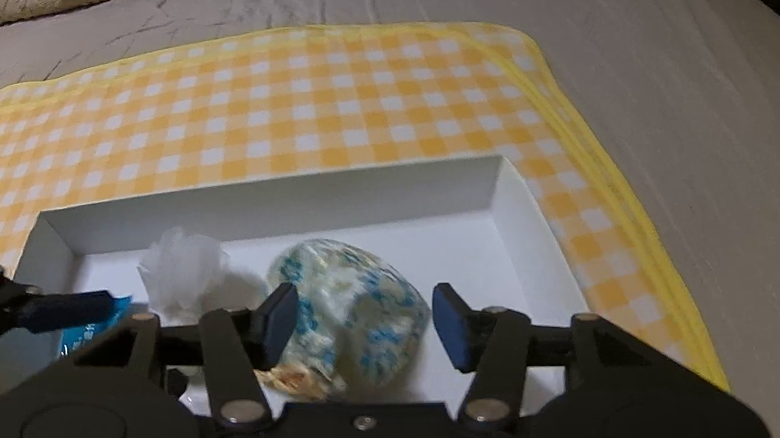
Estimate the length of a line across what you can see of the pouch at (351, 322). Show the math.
Physical size ~ 8.8 cm
Opposite edges: (269, 269), (411, 361)
Apparent size = sqrt((411 - 269)**2 + (361 - 269)**2) = 169 px
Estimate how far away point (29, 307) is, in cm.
14.2
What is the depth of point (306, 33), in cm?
44.0
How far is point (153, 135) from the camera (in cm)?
34.2
